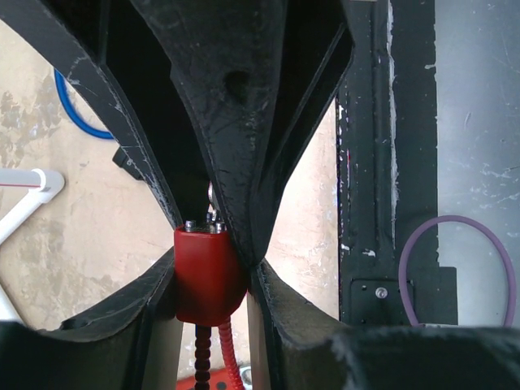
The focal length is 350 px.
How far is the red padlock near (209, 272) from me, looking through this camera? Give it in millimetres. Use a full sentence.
The distance between the lens and the red padlock near (209, 272) is 107 millimetres.
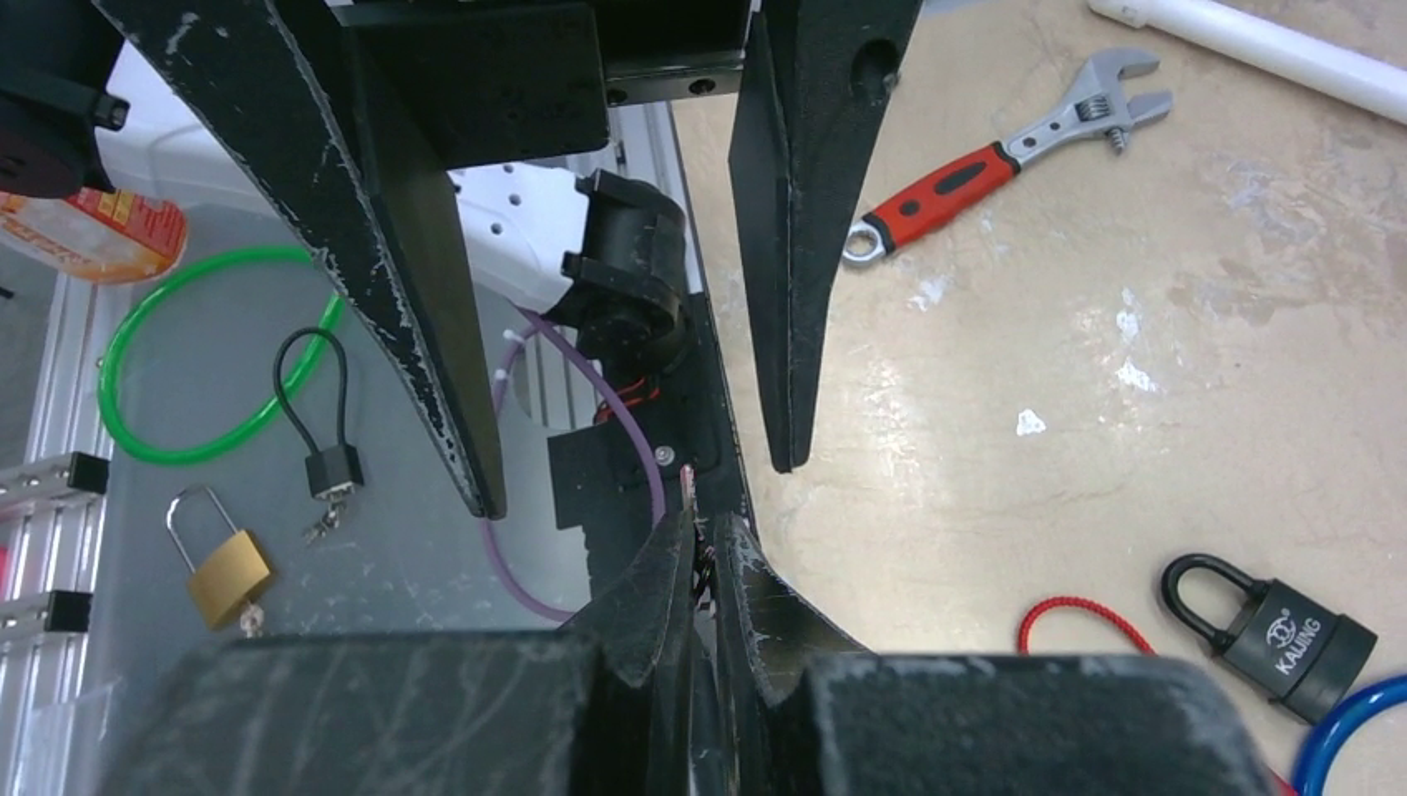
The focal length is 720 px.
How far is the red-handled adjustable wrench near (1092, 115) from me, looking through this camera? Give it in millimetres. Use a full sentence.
The distance between the lens and the red-handled adjustable wrench near (1092, 115) is 488 millimetres.
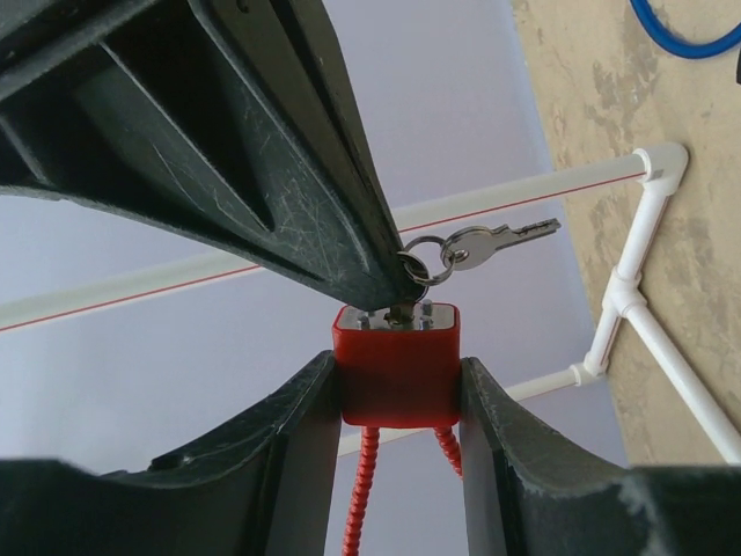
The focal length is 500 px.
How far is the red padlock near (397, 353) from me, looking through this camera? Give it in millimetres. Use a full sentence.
The distance between the lens and the red padlock near (397, 353) is 126 millimetres.
